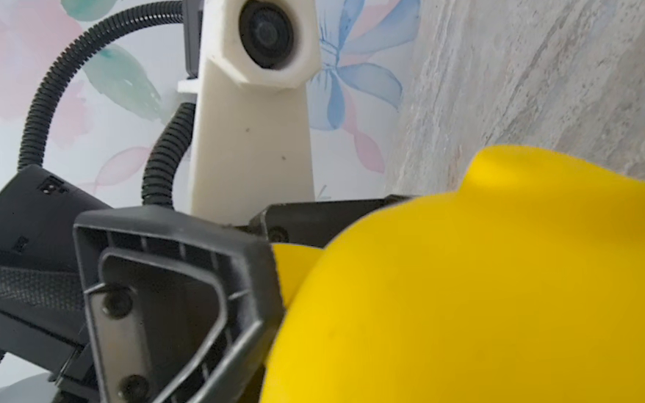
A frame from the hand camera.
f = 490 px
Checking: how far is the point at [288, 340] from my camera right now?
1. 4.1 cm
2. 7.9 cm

2

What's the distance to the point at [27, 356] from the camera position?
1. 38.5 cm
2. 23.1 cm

2

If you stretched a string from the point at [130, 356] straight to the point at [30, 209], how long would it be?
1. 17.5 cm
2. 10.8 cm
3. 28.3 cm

2

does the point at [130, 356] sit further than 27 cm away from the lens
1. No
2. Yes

1

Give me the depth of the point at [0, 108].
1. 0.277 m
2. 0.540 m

2

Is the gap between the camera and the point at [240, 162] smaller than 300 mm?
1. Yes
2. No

1

